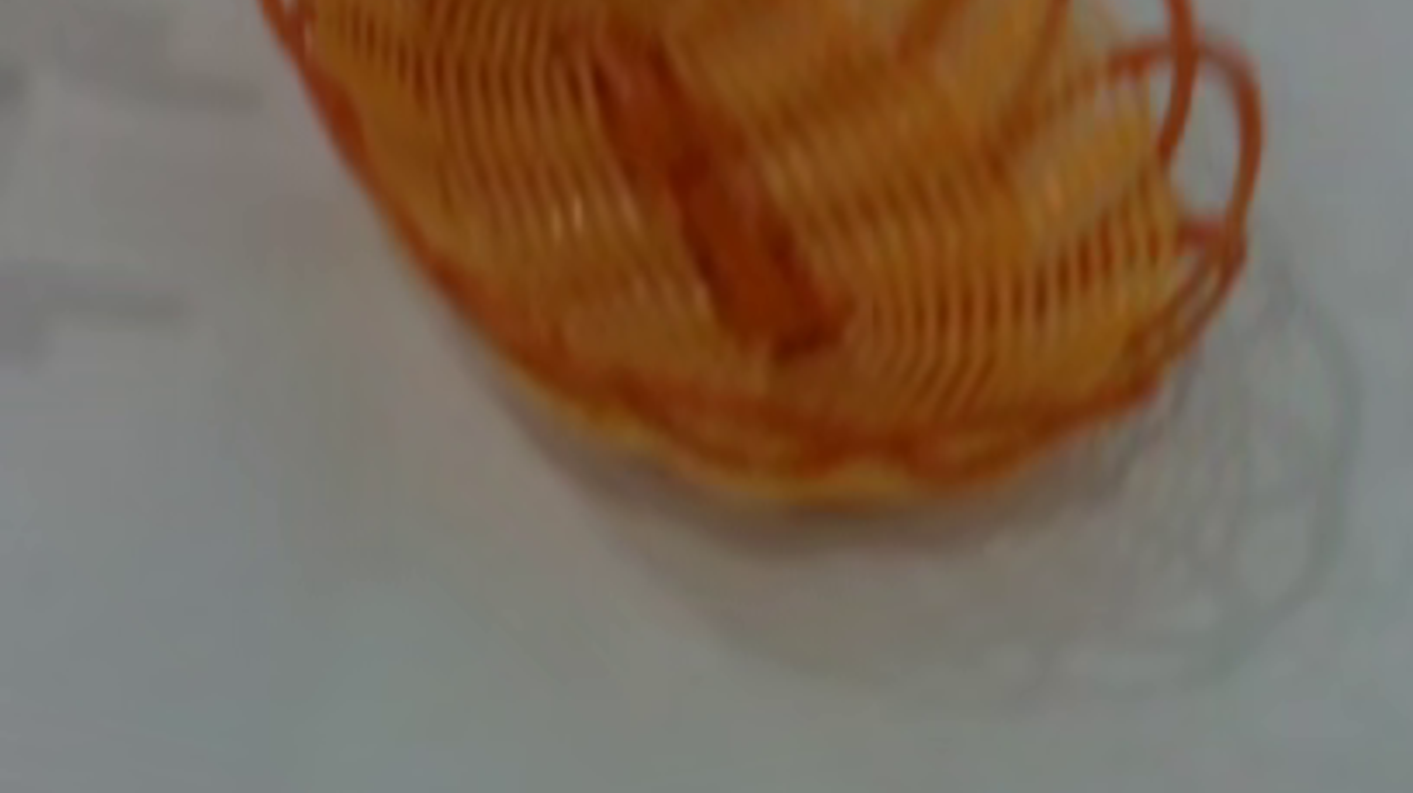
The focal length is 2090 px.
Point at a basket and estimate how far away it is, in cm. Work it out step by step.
Pixel: (756, 116)
Endpoints: (344, 157), (1258, 157)
Size in the image = 1258 - 344 = 914 px
Physical size ~ 14.2 cm
Distance = focal length * physical size / size in the image = 2090 * 14.2 / 914 = 32.5 cm
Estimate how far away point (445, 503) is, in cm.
30.7
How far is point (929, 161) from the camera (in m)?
0.33
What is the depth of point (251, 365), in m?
0.33
